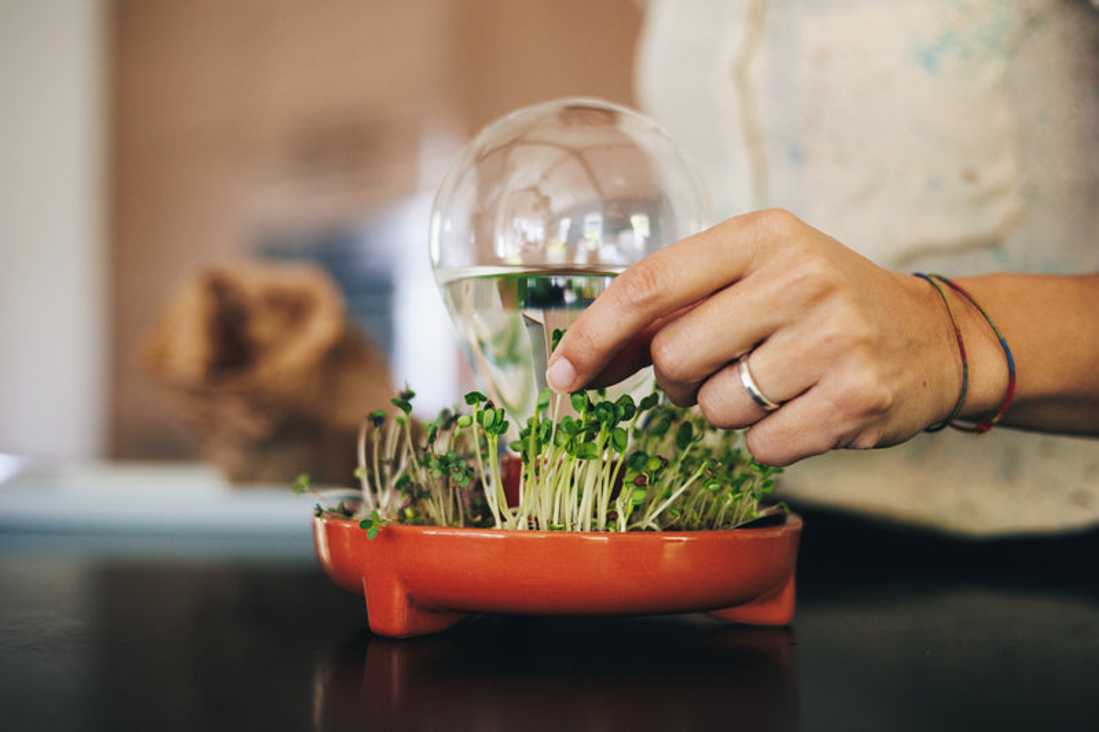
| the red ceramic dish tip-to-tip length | 6 inches |
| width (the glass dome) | 4 inches |
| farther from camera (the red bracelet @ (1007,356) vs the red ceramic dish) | The red bracelet |
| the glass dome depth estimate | 15 inches |
